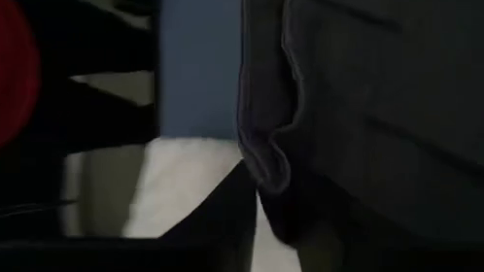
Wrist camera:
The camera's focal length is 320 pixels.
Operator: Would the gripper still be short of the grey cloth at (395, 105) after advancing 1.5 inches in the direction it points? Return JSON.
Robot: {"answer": true}
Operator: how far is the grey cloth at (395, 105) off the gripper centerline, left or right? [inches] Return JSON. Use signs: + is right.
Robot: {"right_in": 3.2}
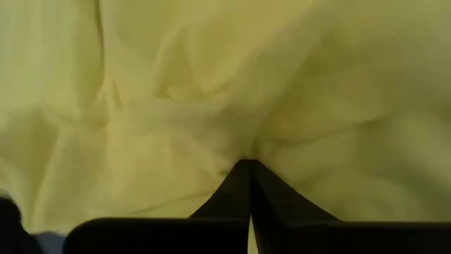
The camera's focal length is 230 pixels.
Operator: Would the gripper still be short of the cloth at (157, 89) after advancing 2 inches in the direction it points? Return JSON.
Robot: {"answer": false}
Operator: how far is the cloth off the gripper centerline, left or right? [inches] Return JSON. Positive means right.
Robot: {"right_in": -1.9}
